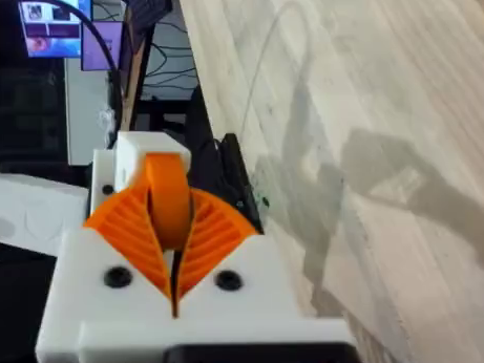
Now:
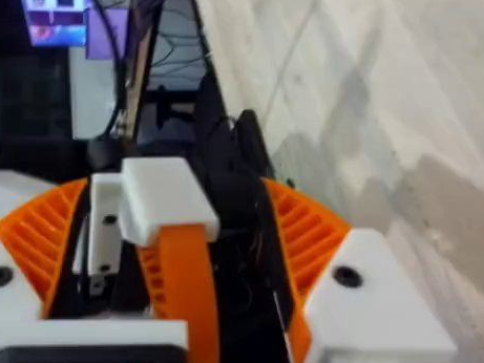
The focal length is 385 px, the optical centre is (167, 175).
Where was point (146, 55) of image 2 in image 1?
[140, 66]
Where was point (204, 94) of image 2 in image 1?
[193, 111]
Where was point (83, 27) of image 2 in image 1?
[78, 40]
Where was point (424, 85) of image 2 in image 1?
[363, 127]
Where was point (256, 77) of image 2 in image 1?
[237, 104]
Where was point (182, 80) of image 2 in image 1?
[174, 89]
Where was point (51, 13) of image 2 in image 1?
[48, 25]
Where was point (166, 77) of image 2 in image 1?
[159, 86]
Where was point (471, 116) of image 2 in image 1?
[395, 155]
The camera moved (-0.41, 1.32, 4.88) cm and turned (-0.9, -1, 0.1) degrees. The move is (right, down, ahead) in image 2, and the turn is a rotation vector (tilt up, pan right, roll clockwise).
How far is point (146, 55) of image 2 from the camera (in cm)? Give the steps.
Match in image 1: (140, 66)
Lens distortion: small
Without the rotation = (140, 66) rotated by (0.9, 1, -0.1) degrees = (146, 60)
Disparity in y = 60 - 55 = 5 px, too small to triangulate
Depth by eye ≈ 168.1 cm
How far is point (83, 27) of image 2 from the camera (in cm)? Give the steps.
Match in image 1: (78, 40)
Lens distortion: small
Without the rotation = (78, 40) rotated by (0.9, 1, -0.1) degrees = (84, 34)
Disparity in y = 34 - 27 = 7 px, too small to triangulate
Depth by eye ≈ 227.3 cm
